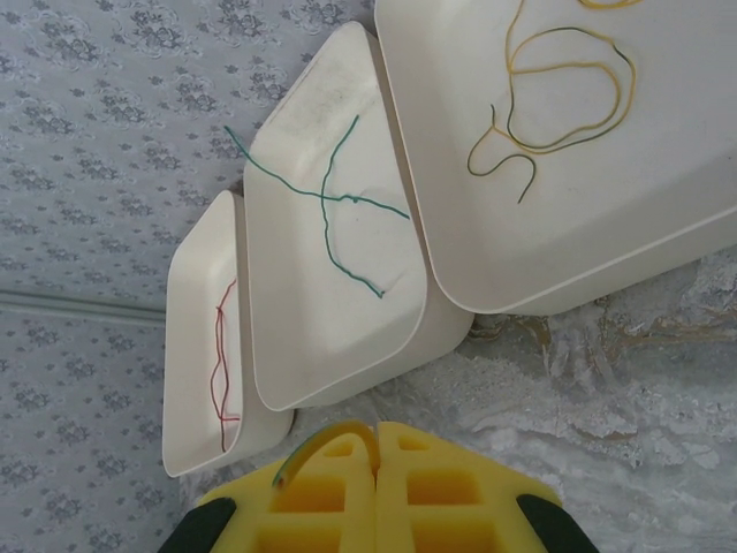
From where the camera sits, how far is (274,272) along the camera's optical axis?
0.548 meters

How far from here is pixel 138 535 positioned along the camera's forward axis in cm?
75.7

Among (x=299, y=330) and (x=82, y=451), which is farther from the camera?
(x=82, y=451)

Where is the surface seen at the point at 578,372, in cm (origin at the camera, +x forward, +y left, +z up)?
(30.0, -14.0, -6.4)

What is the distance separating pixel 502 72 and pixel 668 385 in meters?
0.280

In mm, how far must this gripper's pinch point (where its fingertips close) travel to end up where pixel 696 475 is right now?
244

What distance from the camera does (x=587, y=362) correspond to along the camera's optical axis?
11.69 inches

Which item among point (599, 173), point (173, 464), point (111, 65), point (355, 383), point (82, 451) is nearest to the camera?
point (599, 173)

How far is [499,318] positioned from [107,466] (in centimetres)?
76.0

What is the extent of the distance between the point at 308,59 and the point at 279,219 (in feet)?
0.643

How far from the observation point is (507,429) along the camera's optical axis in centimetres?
33.2

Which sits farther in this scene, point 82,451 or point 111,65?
point 82,451

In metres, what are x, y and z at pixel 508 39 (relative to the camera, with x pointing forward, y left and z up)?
(0.391, -0.121, 0.208)

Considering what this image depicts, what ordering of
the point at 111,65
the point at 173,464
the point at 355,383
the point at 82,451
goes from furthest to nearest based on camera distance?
the point at 82,451 > the point at 173,464 > the point at 111,65 > the point at 355,383

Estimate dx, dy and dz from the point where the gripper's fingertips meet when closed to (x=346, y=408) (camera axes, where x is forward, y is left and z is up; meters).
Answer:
(0.383, 0.027, -0.104)

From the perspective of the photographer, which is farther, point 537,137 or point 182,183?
point 182,183

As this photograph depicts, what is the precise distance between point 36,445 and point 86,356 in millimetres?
167

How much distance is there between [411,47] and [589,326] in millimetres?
306

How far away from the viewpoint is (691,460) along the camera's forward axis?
246 mm

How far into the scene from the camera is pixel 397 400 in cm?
42.2

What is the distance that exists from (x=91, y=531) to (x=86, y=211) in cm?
51.3

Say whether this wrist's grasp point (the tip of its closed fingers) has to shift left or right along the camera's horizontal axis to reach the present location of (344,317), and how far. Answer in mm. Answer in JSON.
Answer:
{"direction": "left", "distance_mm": 29}

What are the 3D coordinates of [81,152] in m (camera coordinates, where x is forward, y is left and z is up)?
(0.572, 0.371, 0.160)

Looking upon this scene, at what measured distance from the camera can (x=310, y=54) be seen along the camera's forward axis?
0.515 m

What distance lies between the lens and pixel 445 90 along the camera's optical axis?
0.431m

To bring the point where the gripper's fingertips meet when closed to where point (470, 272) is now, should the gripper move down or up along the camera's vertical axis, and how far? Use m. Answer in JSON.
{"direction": "up", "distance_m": 0.039}

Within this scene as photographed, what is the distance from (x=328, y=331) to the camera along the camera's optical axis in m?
0.515
